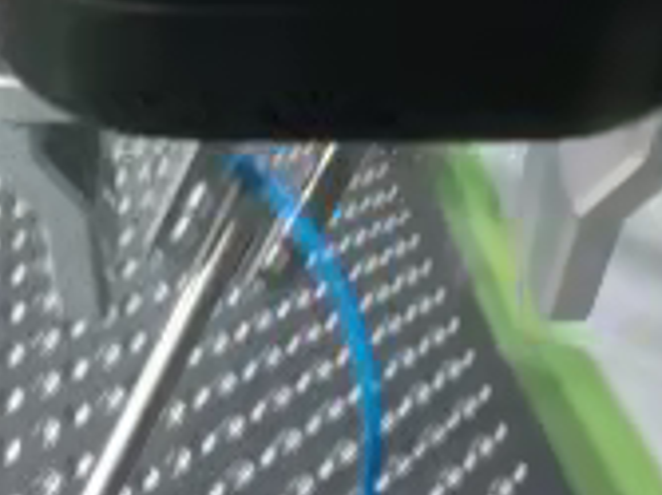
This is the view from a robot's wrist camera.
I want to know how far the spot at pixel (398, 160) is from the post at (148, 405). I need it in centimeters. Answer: 36.8
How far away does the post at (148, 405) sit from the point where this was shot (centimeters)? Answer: 24.9
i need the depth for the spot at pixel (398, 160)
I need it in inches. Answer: 23.7
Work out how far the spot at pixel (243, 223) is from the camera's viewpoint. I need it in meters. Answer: 0.228
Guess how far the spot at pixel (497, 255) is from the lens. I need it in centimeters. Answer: 56.3
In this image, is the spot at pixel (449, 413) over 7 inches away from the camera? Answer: Yep.
